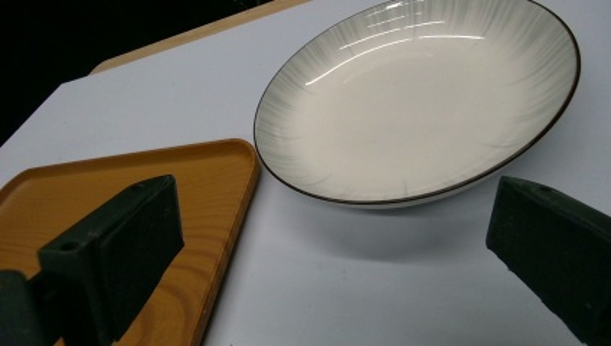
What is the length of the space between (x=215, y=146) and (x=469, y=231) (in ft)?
0.626

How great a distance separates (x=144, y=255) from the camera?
0.235 feet

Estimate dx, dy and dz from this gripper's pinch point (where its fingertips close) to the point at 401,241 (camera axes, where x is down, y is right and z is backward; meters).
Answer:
(0.028, 0.040, -0.045)

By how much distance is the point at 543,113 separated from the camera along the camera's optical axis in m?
0.144

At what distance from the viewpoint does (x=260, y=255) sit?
18.7cm

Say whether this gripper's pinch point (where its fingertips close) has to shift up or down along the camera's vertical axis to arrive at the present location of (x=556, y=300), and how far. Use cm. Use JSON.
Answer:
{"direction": "down", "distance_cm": 2.3}

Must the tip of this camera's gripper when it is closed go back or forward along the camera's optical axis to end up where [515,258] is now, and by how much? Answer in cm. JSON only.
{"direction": "back", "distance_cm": 3.0}

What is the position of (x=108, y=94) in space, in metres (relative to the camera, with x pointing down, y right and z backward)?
(-0.117, -0.293, -0.464)

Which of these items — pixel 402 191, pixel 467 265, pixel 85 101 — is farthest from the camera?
pixel 85 101

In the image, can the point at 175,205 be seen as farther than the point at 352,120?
No

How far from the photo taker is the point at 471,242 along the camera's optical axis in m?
0.144

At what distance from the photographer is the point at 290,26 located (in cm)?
35.7

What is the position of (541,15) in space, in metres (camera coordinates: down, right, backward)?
(-0.086, 0.129, -0.170)

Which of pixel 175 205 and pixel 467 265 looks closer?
pixel 175 205

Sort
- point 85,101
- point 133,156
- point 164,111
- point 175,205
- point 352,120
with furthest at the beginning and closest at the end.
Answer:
point 85,101 > point 164,111 > point 133,156 > point 352,120 > point 175,205

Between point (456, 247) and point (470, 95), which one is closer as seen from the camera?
point (456, 247)

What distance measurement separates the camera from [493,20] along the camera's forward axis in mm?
193

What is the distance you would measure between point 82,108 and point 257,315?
47.1cm

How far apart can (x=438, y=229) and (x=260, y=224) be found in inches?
4.17

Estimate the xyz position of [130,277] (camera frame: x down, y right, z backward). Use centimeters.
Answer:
(2.3, -3.8, -6.7)

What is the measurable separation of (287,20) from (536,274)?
366mm

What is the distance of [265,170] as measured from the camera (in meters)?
0.226

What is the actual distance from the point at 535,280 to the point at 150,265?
0.308 ft

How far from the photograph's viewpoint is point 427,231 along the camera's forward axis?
0.509ft

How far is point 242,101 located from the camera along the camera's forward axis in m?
0.300

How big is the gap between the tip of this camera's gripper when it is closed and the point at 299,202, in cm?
8.8

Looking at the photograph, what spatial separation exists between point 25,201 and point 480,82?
1.528 ft
